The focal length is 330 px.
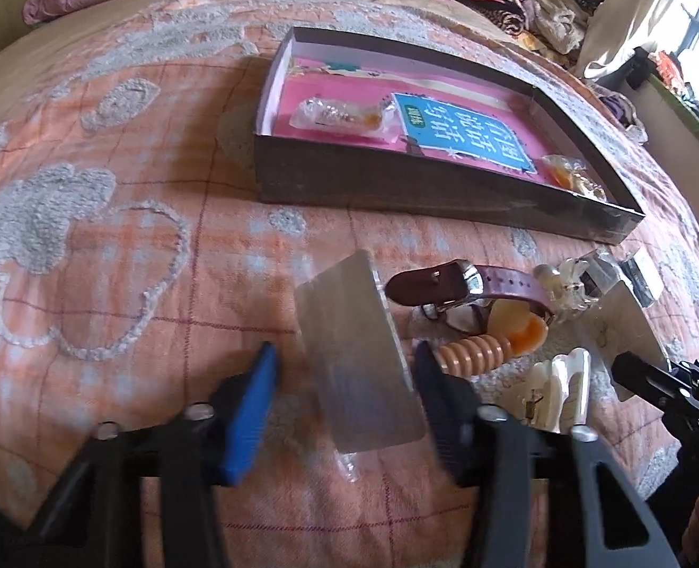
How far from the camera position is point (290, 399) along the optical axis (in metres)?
0.119

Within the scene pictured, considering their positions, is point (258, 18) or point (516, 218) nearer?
point (516, 218)

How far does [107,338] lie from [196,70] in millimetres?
245

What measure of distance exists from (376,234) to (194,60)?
0.250 m

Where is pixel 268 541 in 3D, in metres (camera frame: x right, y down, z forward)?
(-0.029, 0.096, 0.091)

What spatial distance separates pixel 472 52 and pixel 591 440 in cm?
62.9

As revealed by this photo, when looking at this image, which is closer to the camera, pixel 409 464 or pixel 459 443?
pixel 459 443

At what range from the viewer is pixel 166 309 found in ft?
0.406

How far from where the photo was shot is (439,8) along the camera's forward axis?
78.0cm

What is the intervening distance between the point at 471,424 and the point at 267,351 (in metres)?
0.071

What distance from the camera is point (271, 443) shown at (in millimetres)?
110

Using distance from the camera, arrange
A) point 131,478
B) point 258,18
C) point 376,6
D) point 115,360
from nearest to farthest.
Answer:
1. point 131,478
2. point 115,360
3. point 258,18
4. point 376,6

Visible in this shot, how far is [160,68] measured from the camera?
21.4 centimetres

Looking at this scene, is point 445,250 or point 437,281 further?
point 445,250

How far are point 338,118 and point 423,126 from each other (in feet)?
0.253

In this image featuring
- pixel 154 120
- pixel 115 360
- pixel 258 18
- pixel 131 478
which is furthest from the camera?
pixel 258 18

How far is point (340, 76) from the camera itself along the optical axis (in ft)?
0.861

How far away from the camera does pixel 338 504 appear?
10.4cm

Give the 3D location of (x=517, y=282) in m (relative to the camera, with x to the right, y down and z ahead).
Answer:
(0.070, 0.000, 0.124)

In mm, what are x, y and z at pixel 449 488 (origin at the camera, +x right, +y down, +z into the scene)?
(42, 86, 113)

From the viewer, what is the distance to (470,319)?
0.500 ft

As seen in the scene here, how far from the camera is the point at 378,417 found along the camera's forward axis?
102 mm

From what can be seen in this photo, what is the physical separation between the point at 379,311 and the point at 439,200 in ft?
0.292
